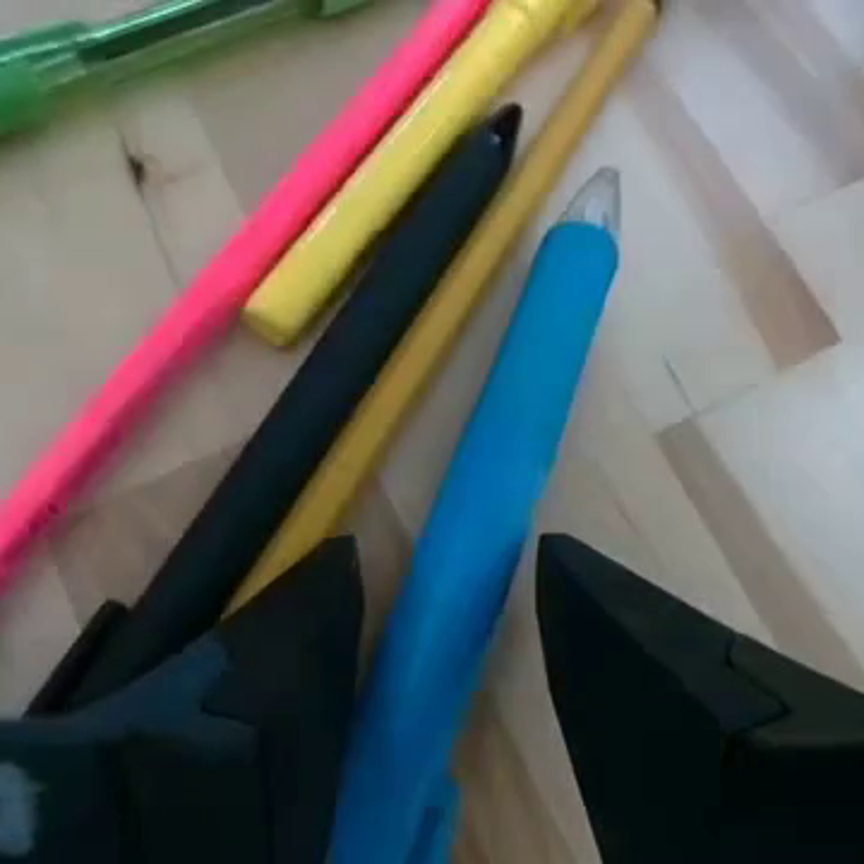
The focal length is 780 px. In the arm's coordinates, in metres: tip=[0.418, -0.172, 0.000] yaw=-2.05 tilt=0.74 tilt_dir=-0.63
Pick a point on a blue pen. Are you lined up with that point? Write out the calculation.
Blue pen: pixel (507, 457)
Spot straight below the gripper: (451, 575)
Offset right in the picture ≈ 0.007 m
Offset up in the picture ≈ 0.015 m
Picture right, in the arm's axes = (cos(yaw), sin(yaw)) = (cos(-2.05), sin(-2.05)) = (-0.461, -0.887)
Picture up, in the arm's axes = (-sin(yaw), cos(yaw)) = (0.887, -0.461)
Move = offset right * picture right + offset up * picture up = 0.007 * (-0.461, -0.887) + 0.015 * (0.887, -0.461) = (0.010, -0.013) m
New position = tip + move = (0.418, -0.172) + (0.010, -0.013) = (0.428, -0.185) m
Distance to move = sqrt(0.010^2 + (-0.013)^2) = 0.016 m
Lined up (within 0.02 m)? 0.016 < 0.02, so yes
